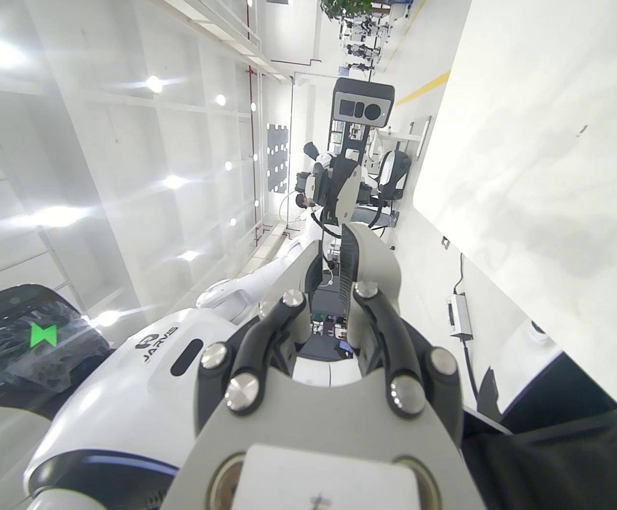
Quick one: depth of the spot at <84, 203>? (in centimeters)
338.3cm, roughly.
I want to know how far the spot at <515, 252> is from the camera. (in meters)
Roughly 0.263m.
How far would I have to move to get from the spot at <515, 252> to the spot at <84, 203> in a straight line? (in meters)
roughly 4.743m
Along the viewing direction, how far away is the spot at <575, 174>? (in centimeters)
About 19.5cm from the camera.
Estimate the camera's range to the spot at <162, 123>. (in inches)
Close to 170.4in.
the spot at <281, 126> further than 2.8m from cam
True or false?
true
